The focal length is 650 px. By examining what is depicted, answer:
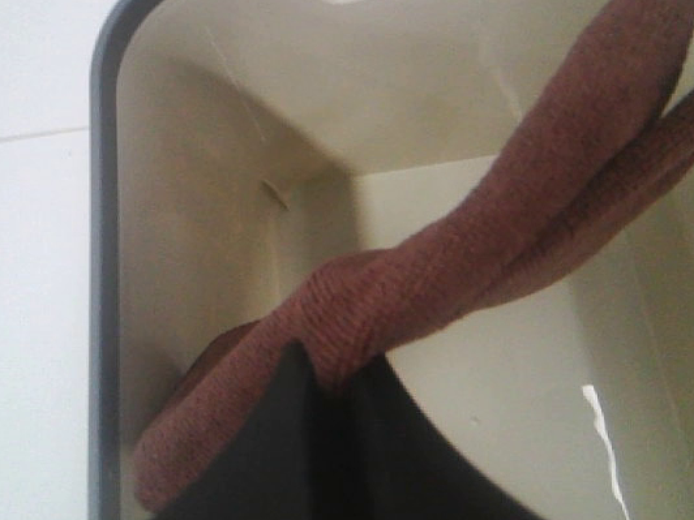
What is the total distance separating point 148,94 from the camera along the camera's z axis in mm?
244

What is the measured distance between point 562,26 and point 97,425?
0.769 ft

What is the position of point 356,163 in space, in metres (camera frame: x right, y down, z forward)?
(0.006, -0.056, 0.373)

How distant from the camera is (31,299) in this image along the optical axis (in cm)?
40.7

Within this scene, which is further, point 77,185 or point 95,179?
point 77,185

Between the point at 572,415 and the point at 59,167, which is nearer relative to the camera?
the point at 572,415

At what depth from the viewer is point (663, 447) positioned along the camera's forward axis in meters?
0.336

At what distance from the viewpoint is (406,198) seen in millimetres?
382

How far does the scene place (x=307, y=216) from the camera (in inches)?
15.13

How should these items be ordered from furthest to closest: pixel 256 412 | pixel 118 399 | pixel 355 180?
pixel 355 180 > pixel 118 399 > pixel 256 412

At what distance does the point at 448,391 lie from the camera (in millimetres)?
354

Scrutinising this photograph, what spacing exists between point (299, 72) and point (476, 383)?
186 mm

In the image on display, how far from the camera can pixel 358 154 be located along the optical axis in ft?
1.193

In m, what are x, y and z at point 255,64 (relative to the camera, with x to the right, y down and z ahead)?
(-0.039, -0.084, 0.274)

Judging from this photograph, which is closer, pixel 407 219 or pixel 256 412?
pixel 256 412

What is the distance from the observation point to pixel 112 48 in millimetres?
227

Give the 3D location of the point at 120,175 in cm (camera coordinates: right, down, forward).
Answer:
(-7.9, -2.9, 22.3)

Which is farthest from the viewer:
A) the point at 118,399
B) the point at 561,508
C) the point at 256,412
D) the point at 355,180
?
the point at 355,180

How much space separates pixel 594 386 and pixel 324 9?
0.232m

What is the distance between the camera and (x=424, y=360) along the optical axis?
1.181 feet

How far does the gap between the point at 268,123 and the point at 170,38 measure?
0.081 m

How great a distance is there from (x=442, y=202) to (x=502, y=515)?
1.042 ft

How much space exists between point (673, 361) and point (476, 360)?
95 millimetres
